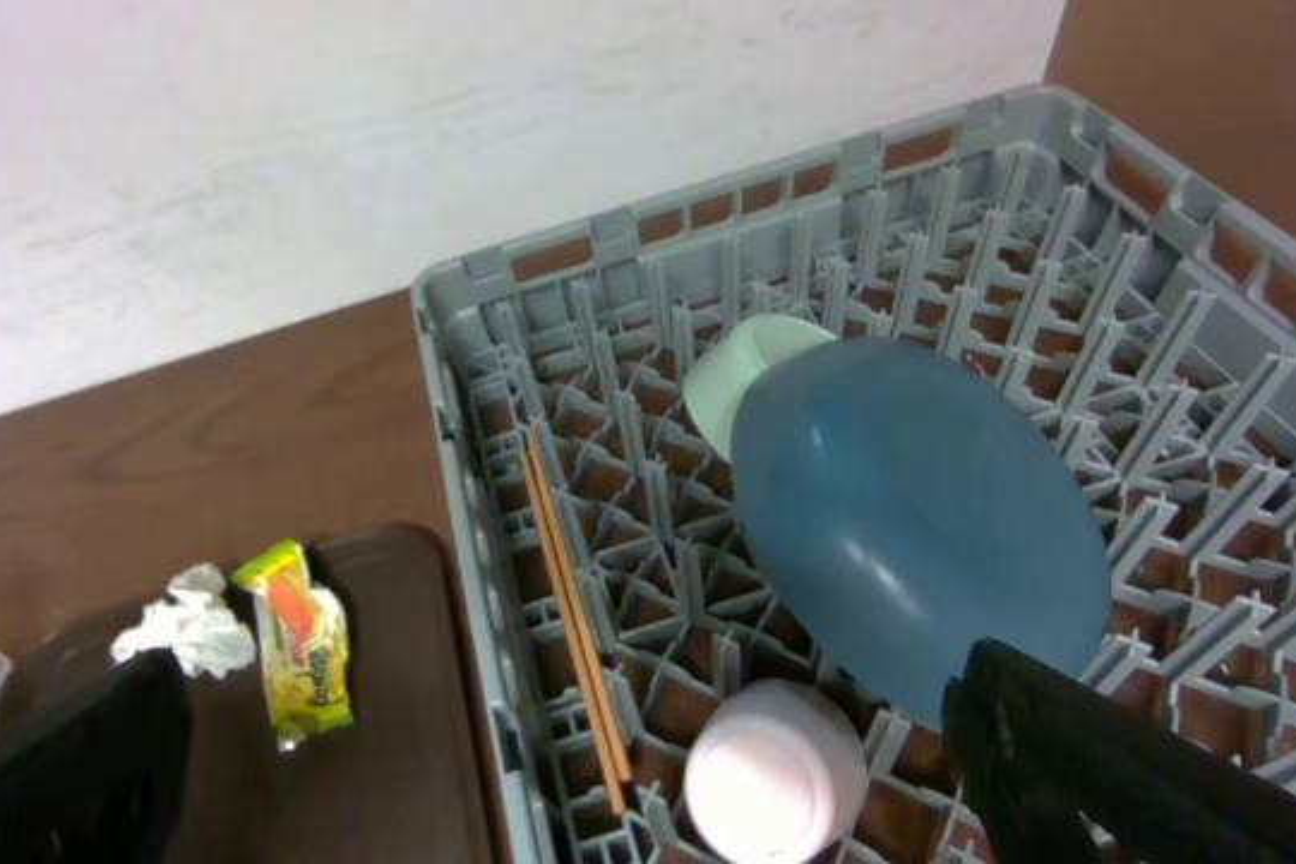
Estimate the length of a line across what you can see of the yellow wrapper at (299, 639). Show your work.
Actual size ≈ 12.2 cm
Opposite edges: (275, 545), (324, 731)
Apparent size = √((324 − 275)² + (731 − 545)²) = 192 px
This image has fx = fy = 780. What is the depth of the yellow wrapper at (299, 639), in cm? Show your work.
Depth = focal length × actual size / apparent size = 780 × 12.2 / 192 = 49.6 cm
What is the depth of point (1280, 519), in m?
0.411
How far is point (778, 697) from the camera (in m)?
0.338
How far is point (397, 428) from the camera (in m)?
0.595
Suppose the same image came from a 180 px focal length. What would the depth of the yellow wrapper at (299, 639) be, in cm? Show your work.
Depth = focal length × actual size / apparent size = 180 × 12.2 / 192 = 11.4 cm
